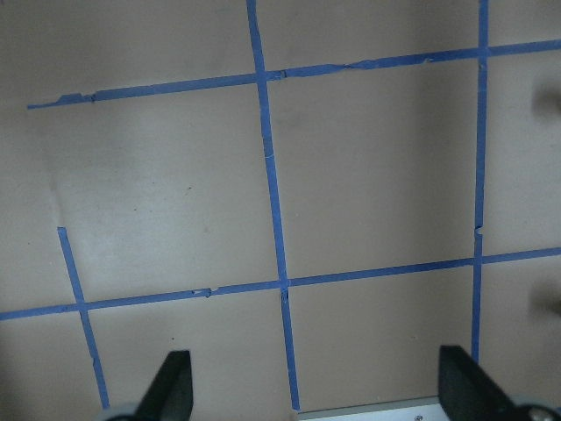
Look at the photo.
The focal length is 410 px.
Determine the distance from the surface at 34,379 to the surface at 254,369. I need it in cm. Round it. Approx. 28 cm.
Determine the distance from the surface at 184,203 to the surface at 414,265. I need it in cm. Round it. Approx. 28 cm.
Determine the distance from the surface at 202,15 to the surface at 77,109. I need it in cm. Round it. Approx. 17 cm.
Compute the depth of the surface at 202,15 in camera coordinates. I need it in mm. Approx. 414 mm.
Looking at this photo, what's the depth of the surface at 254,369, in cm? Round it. Approx. 53 cm.
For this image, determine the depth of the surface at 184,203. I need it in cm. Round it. Approx. 47 cm.
